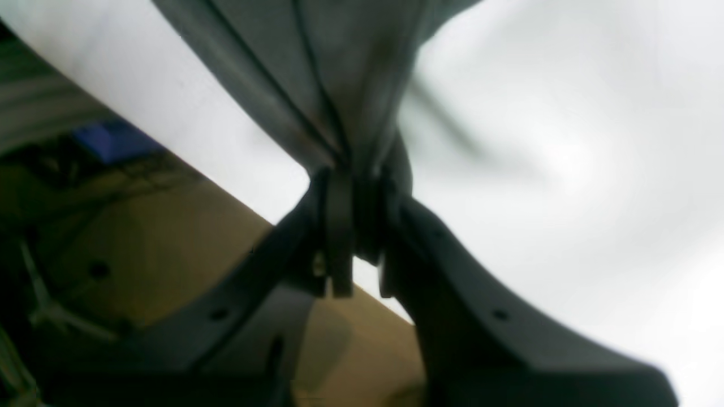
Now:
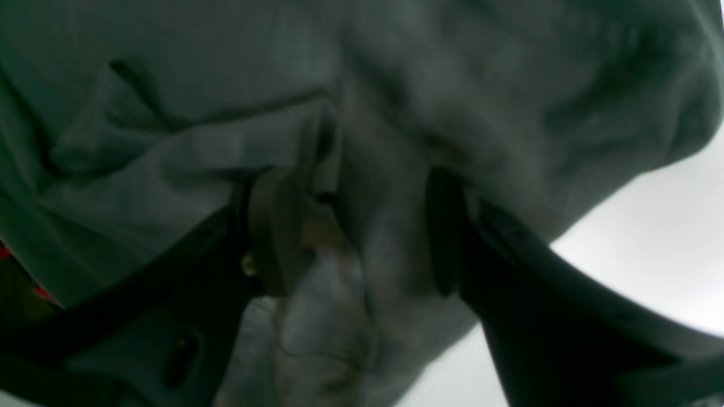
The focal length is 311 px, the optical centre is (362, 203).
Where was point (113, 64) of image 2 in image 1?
out of view
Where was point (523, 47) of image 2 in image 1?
out of view
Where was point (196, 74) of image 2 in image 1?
out of view
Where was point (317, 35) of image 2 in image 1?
out of view
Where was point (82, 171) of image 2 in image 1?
out of view
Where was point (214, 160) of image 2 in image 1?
out of view
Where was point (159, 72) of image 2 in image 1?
out of view
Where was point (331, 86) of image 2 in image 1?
out of view
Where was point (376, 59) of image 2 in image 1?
out of view
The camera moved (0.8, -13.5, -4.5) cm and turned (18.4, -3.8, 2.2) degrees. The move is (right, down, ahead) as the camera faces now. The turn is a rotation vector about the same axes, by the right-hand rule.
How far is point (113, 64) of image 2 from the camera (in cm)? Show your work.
Same point in image 1: out of view, so can't triangulate
Depth ≈ 12.2 cm
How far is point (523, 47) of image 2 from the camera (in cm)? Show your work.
Same point in image 1: out of view, so can't triangulate
Depth ≈ 10.0 cm
